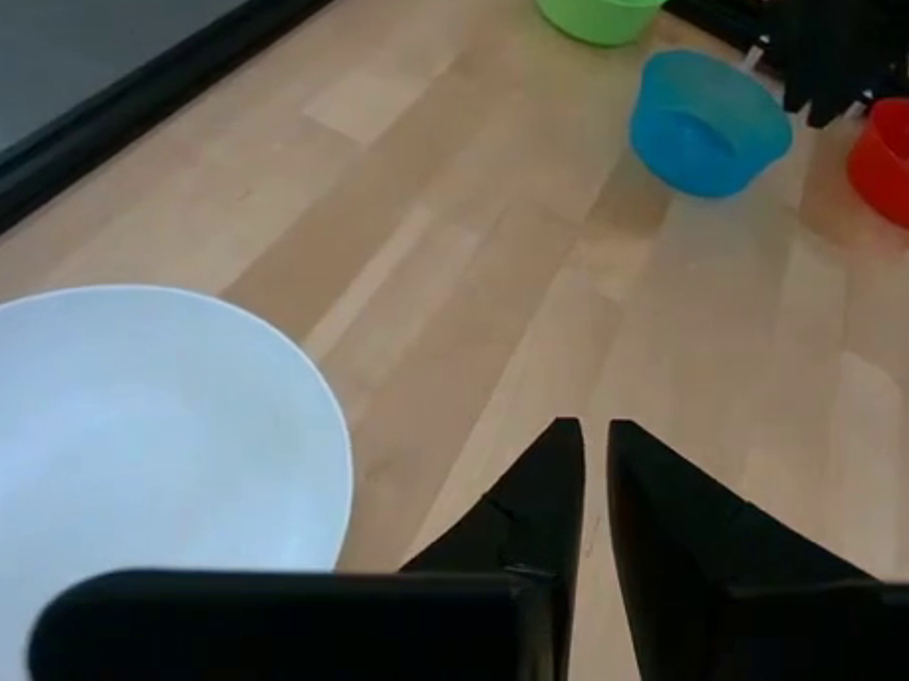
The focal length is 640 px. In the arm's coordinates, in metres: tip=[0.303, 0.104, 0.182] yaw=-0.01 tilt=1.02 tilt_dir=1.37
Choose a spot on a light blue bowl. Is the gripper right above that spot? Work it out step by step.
Light blue bowl: at (709, 118)
Going straight down, the gripper lands at: (419, 656)
Gap right in the picture ≈ 0.167 m
Gap up in the picture ≈ 0.358 m
Picture right, in the arm's axes = (cos(yaw), sin(yaw)) = (cos(-0.01), sin(-0.01)) = (1.000, -0.010)
Picture up, in the arm's axes = (-sin(yaw), cos(yaw)) = (0.010, 1.000)
Move = gap right * picture right + gap up * picture up = 0.167 * (1.000, -0.010) + 0.358 * (0.010, 1.000) = (0.171, 0.356) m
Goal = tip + move = (0.303, 0.104) + (0.171, 0.356) = (0.474, 0.460) m
Length of the move = sqrt(0.171^2 + 0.356^2) = 0.395 m
Lined up (within 0.02 m)? 0.395 >= 0.02, so no
